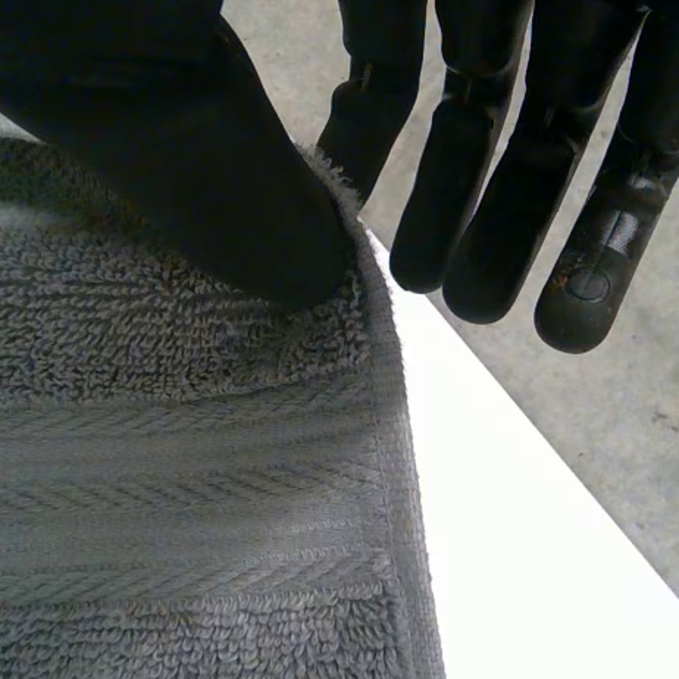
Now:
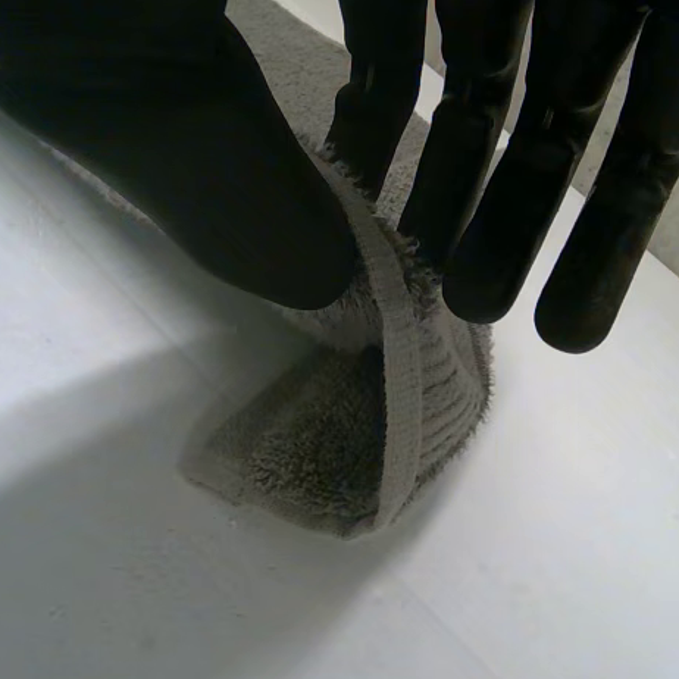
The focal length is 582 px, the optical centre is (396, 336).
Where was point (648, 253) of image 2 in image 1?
[513, 403]
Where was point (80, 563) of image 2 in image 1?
out of view
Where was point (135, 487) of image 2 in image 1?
out of view
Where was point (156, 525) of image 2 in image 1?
out of view
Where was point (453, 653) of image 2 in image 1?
out of view
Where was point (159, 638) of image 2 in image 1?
out of view
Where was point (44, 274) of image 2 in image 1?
out of view
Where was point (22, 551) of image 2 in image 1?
out of view
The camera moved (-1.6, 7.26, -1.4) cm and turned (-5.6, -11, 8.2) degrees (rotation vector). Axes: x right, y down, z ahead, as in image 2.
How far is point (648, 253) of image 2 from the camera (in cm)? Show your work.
In image 1: (513, 403)
Lens distortion: small
Without the rotation = (513, 403) rotated by (5.6, 11, -8.2) degrees = (639, 322)
Disparity in y = 322 − 253 = 69 px
Pixels from centre = 322 − 336 = -14 px
Depth = (focal length × move down − pixels from centre × move ahead) ÷ disparity = (582 × 7.26 − (-14) × (-1.4)) ÷ 69 = (4225.32 − 19.6) ÷ 69 = 4205.72 ÷ 69 = 61.0 cm
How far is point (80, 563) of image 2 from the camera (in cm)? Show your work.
In image 1: out of view, so can't triangulate
Estimated depth ≈ 11.7 cm
